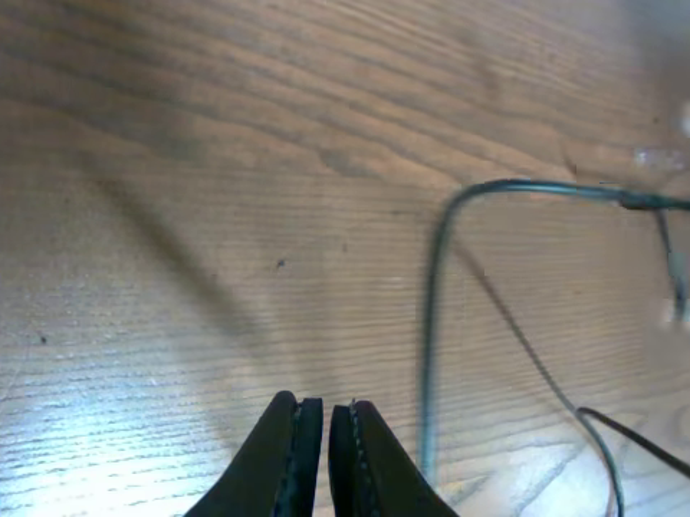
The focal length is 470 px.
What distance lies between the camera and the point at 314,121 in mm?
230

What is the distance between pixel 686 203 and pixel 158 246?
0.475 metres

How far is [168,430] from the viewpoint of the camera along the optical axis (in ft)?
0.624

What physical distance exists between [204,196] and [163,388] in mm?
83

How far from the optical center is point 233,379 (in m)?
0.206

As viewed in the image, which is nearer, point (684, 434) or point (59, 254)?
point (59, 254)

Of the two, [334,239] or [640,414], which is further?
[640,414]

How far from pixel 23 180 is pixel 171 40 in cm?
8.2

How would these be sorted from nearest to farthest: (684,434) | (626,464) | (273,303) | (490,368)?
(273,303) → (490,368) → (626,464) → (684,434)

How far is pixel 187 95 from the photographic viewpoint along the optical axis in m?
0.196

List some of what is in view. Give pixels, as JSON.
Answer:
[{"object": "cable", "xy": [429, 331]}]

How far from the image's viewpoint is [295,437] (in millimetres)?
74

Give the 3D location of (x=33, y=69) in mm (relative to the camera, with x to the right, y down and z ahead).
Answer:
(-114, -70, 166)

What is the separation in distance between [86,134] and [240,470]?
0.162m

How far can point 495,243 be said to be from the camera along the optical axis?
0.301 metres

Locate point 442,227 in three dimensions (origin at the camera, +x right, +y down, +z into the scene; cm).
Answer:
(5.6, -1.8, 27.6)

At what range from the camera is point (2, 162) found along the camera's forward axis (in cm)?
16.0

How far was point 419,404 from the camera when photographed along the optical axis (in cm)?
26.5
